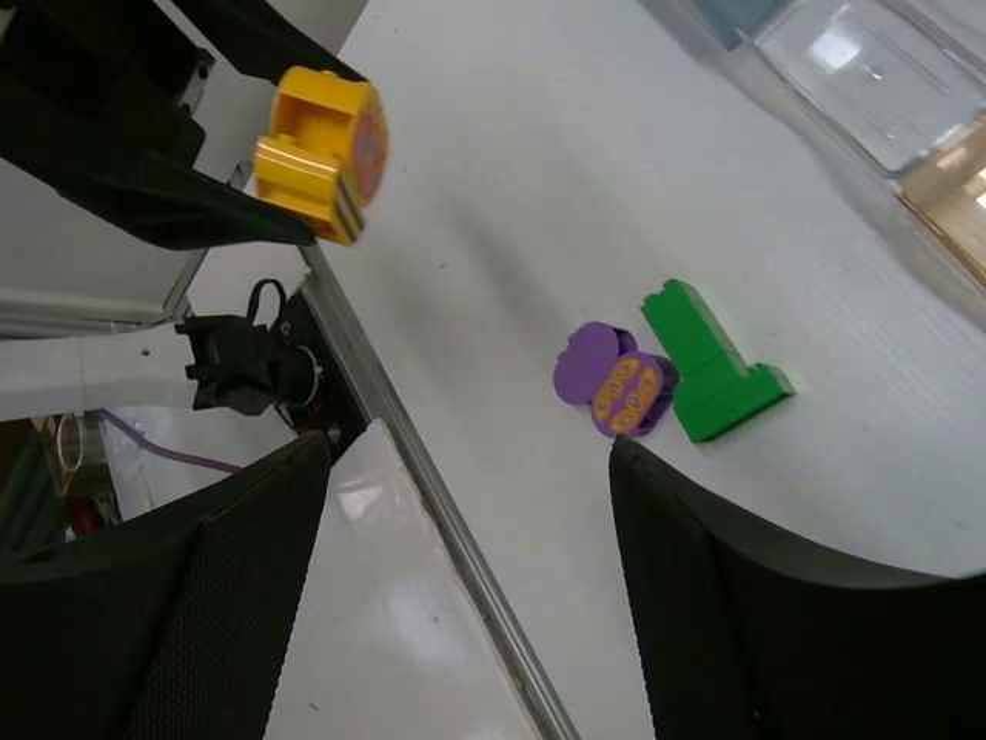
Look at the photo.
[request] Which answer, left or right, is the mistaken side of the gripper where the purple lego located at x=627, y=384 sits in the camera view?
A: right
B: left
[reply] B
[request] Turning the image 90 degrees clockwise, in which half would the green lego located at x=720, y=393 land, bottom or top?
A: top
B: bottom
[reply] B
